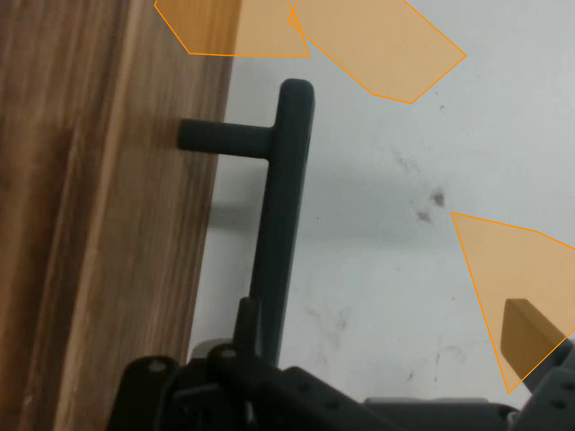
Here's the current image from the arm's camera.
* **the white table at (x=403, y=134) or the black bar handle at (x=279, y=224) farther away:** The white table
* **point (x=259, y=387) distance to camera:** 11 centimeters
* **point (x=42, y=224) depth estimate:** 16 centimeters
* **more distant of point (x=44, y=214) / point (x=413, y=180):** Point (x=413, y=180)
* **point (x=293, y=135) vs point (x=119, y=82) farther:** Point (x=293, y=135)
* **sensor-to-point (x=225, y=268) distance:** 30 centimeters
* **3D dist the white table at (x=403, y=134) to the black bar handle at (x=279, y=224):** 11 centimeters
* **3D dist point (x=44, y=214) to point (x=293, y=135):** 10 centimeters
